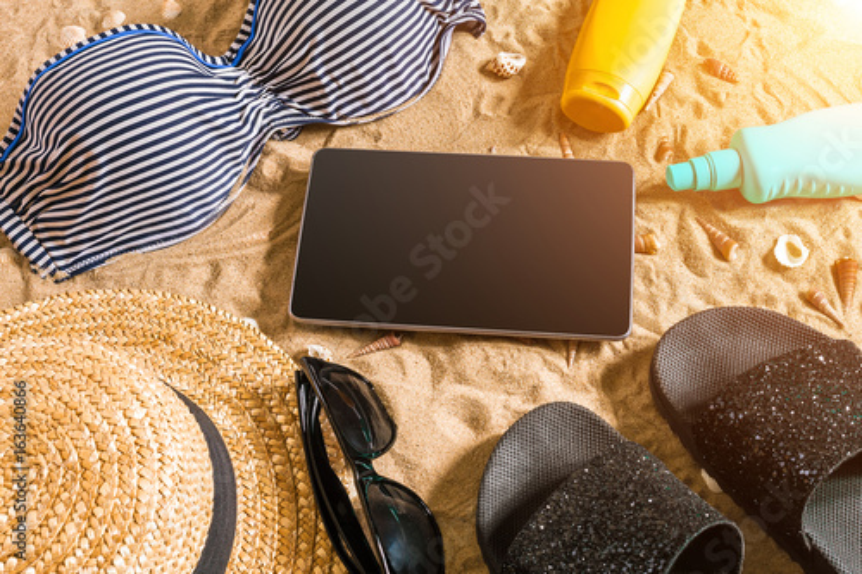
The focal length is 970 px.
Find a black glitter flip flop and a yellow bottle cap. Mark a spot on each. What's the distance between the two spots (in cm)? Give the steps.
Black glitter flip flop: pixel (593, 504), depth ≈ 48.0 cm
Yellow bottle cap: pixel (600, 100), depth ≈ 59.5 cm
Difference in the image plane ≈ 22.4 cm
Depth difference = 59.5 - 48.0 = 11.5 cm
Total distance = sqrt(difference in the image plane^2 + depth difference^2) = sqrt(22.4^2 + 11.5^2) = 25.2 cm
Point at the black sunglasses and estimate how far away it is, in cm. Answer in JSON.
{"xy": [376, 492], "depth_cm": 48.5}
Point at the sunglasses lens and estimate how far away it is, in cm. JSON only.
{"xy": [404, 528], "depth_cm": 48.9}
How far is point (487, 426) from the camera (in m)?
0.546
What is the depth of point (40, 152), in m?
0.588
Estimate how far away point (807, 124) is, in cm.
57.9
